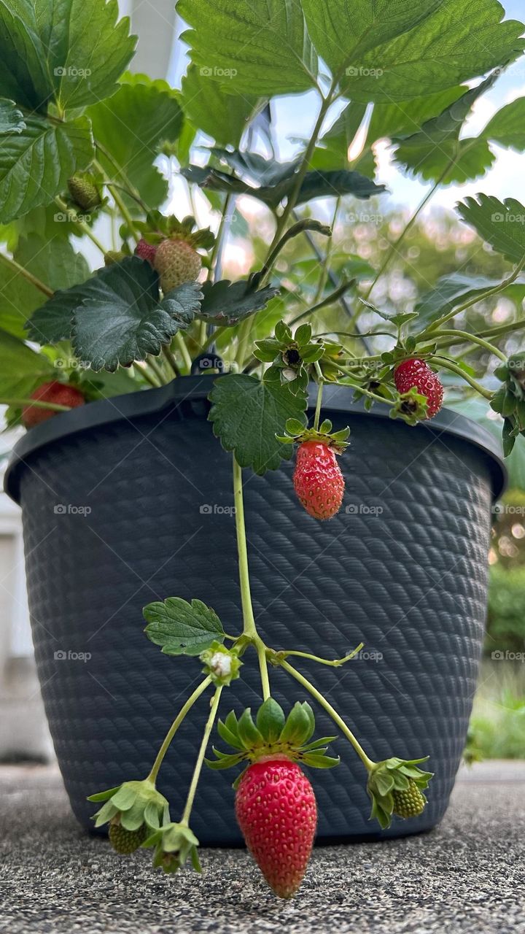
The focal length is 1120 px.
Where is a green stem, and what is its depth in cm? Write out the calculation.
Location: (300, 174)
Endpoints: (261, 284), (334, 82)
Size in the image = √((334 - 261)² + (284 - 82)²) = 215 px
Actual size ≈ 8.1 cm
Distance from the camera = focal length · actual size / size in the image = 1120 · 8.1 / 215 = 42.2 cm
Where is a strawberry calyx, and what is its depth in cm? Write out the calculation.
Location: (273, 738)
Endpoints: (212, 747), (336, 737)
Size in the image = √((336 - 212)² + (747 - 737)²) = 124 px
Actual size ≈ 3.6 cm
Distance from the camera = focal length · actual size / size in the image = 1120 · 3.6 / 124 = 32.5 cm
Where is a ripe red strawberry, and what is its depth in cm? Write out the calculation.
Location: (278, 820)
Endpoints: (269, 760), (288, 897)
Size in the image = √((288 - 269)² + (897 - 760)²) = 138 px
Actual size ≈ 3.9 cm
Distance from the camera = focal length · actual size / size in the image = 1120 · 3.9 / 138 = 31.7 cm
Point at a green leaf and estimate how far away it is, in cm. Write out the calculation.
Location: (286, 184)
Endpoints: (181, 173), (383, 187)
Size in the image = √((383 - 181)² + (187 - 173)²) = 202 px
Actual size ≈ 7.7 cm
Distance from the camera = focal length · actual size / size in the image = 1120 · 7.7 / 202 = 42.7 cm
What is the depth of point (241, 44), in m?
0.405
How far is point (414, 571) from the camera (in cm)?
42.4
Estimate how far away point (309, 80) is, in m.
0.418
